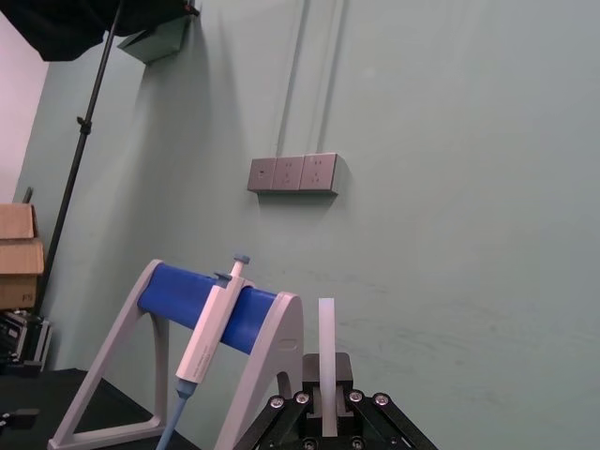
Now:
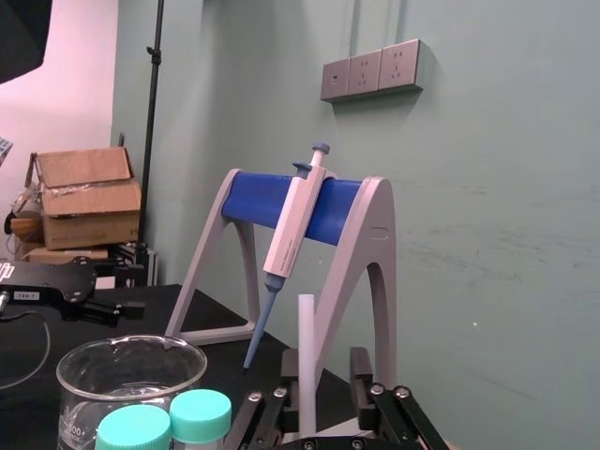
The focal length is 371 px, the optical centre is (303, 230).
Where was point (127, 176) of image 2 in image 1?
[29, 236]
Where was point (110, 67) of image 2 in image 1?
[28, 119]
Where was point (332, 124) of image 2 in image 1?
[256, 212]
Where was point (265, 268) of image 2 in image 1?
[178, 373]
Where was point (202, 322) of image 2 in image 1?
[100, 418]
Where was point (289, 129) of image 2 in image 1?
[214, 211]
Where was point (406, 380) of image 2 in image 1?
out of view
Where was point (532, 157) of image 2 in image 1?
[424, 265]
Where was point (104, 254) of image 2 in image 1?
out of view
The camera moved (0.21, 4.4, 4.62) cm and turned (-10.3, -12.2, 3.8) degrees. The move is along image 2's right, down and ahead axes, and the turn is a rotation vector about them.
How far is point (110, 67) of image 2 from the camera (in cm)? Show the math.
Same point in image 1: (28, 119)
Lens distortion: small
Corrected for the turn = (28, 119) rotated by (10.3, 12.2, -3.8) degrees = (114, 76)
Parallax in y = 76 − 67 = 9 px, too small to triangulate
Depth by eye ≈ 238.0 cm
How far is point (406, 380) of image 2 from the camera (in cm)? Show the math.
Same point in image 1: out of view, so can't triangulate
Depth by eye ≈ 75.0 cm
